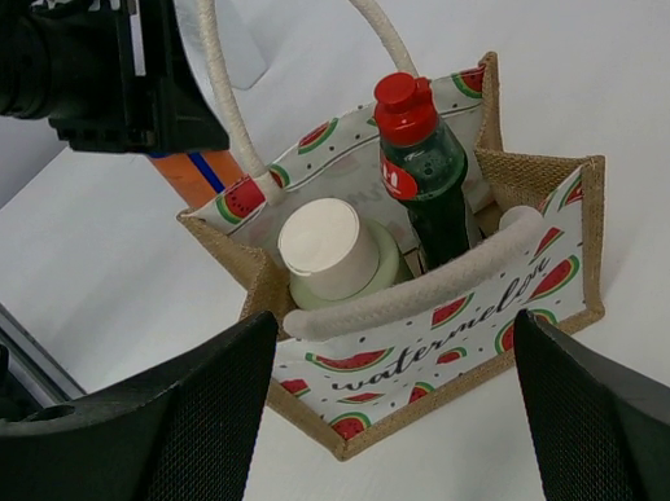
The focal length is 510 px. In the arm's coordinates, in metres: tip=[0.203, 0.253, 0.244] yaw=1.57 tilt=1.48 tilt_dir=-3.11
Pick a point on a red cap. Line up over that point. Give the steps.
Red cap: pixel (406, 114)
Spot straight below the gripper: (495, 470)
Error right in the image ≈ -0.004 m
Error up in the image ≈ 0.126 m
Image right, in the arm's axes = (cos(yaw), sin(yaw)) = (cos(1.57), sin(1.57)) = (0.001, 1.000)
Image up, in the arm's axes = (-sin(yaw), cos(yaw)) = (-1.000, 0.001)
Move = error right × image right + error up × image up = -0.004 × (0.001, 1.000) + 0.126 × (-1.000, 0.001) = (-0.126, -0.004) m
Target = tip + move = (0.203, 0.253) + (-0.126, -0.004) = (0.077, 0.249) m
Distance to move = √((-0.126)² + (-0.004)²) = 0.126 m
Lined up to begin with (within 0.02 m)? 0.126 ≥ 0.02, so no
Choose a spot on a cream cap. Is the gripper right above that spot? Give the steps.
Cream cap: pixel (329, 253)
Spot straight below the gripper: (495, 470)
Error right in the image ≈ -0.058 m
Error up in the image ≈ 0.082 m
Image right, in the arm's axes = (cos(yaw), sin(yaw)) = (cos(1.57), sin(1.57)) = (0.001, 1.000)
Image up, in the arm's axes = (-sin(yaw), cos(yaw)) = (-1.000, 0.001)
Move = error right × image right + error up × image up = -0.058 × (0.001, 1.000) + 0.082 × (-1.000, 0.001) = (-0.082, -0.058) m
Target = tip + move = (0.203, 0.253) + (-0.082, -0.058) = (0.121, 0.195) m
Distance to move = √((-0.082)² + (-0.058)²) = 0.100 m
Lined up (within 0.02 m)? 0.100 ≥ 0.02, so no
